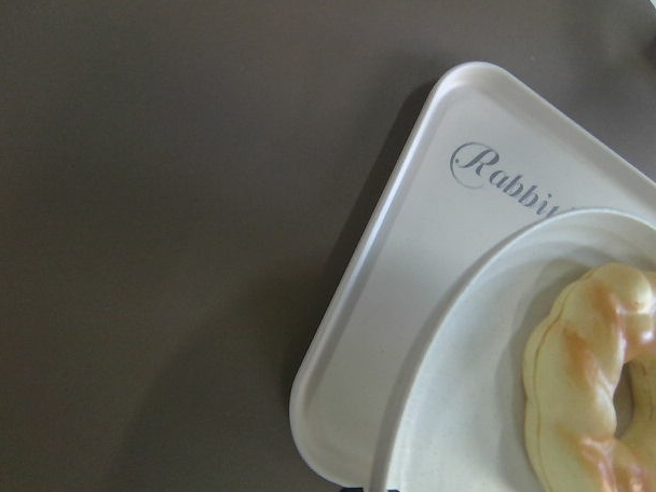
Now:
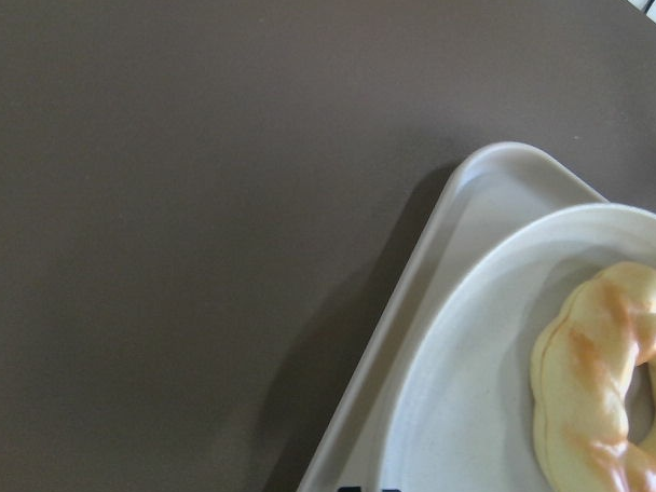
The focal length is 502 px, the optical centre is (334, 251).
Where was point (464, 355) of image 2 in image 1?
[451, 205]
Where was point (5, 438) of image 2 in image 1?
[155, 253]
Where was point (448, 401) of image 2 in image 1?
[440, 237]
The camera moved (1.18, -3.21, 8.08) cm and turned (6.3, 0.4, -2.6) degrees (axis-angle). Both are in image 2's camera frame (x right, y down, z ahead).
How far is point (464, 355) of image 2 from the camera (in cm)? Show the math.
Same point in image 1: (451, 205)
Lens distortion: small
Without the rotation = (451, 205) rotated by (-6.3, -0.4, 2.6) degrees = (448, 266)
Parallax in y = 266 - 355 = -89 px
Pixels from centre = 266 - 251 = 15 px
Depth = (focal length * move down - pixels from centre * move ahead) / parallax = (502 * (-3.21) - 15 * 8.08) / (-89) = (-1611.42 - 121.2) / (-89) = -1732.62 / (-89) = 19.5 cm
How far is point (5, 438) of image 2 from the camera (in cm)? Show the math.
Same point in image 1: (155, 253)
Lens distortion: small
Without the rotation = (155, 253) rotated by (-6.3, -0.4, 2.6) degrees = (149, 300)
Parallax in x = 149 - 5 = 144 px
Pixels from centre = 149 - 334 = -185 px
Depth = (focal length * move right - pixels from centre * move ahead) / parallax = (502 * 1.18 - (-185) * 8.08) / 144 = (592.36 - (-1494.8)) / 144 = 2087.16 / 144 = 14.5 cm
